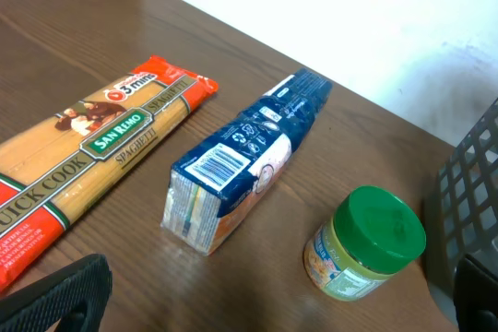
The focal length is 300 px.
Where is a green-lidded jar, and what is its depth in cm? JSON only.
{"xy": [368, 243], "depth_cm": 21.1}
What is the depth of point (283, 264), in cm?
26.9
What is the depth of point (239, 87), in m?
0.459
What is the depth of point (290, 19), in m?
0.556
